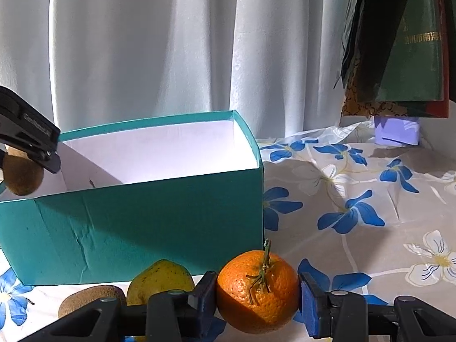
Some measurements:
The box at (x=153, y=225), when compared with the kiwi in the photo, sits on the right.
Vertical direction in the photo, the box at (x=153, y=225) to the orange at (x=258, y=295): down.
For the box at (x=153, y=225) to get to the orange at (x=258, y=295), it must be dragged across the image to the right.
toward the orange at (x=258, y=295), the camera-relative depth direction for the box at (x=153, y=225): closer
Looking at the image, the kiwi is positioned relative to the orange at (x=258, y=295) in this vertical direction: up.
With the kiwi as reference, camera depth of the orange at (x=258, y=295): closer.
